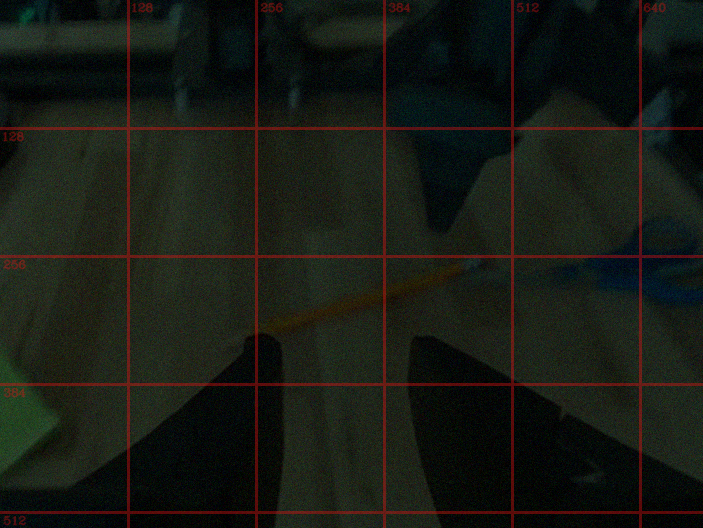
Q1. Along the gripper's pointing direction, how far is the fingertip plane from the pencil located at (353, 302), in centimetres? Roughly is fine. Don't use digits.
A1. twenty-seven centimetres

